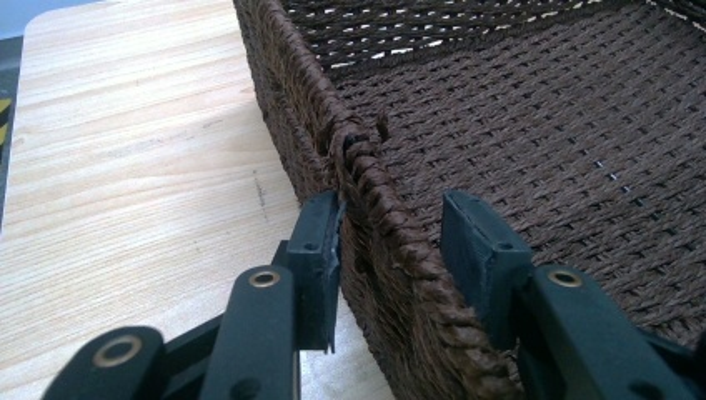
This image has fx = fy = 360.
Need depth of the surface at (139, 357) from the camera. Use cm. Format: JSON Answer: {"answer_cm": 5.5}
Compared with the surface at (430, 80), is the surface at (282, 90) farther from the camera? Format: JSON Answer: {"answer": false}
Given 9.3 centimeters, is the surface at (536, 172) nearer the camera than that? Format: JSON Answer: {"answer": false}
I'd like the distance from the camera to the surface at (22, 112). Use cm. Format: JSON Answer: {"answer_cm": 26.8}
Quick one: depth of the surface at (598, 207)? Use cm. Format: JSON Answer: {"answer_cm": 20.7}
How far is the surface at (447, 160) from where the picture was taken? Use cm. Format: JSON Answer: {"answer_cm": 22.7}
